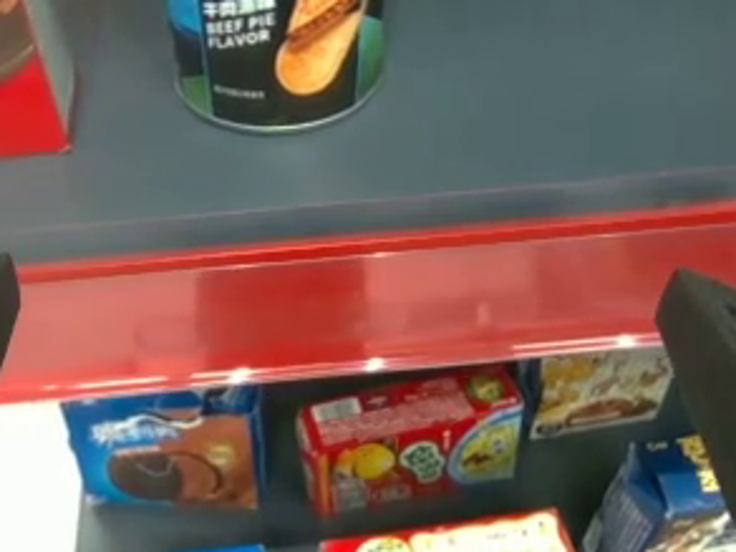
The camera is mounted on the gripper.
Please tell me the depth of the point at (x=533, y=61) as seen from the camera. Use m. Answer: 0.271 meters
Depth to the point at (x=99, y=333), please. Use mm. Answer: 214 millimeters
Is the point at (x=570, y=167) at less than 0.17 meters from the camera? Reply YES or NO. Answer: NO
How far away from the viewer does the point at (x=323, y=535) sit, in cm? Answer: 59.4 centimeters
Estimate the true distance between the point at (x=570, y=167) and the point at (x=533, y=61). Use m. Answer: 0.052 meters
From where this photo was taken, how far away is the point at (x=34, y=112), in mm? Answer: 223 millimeters
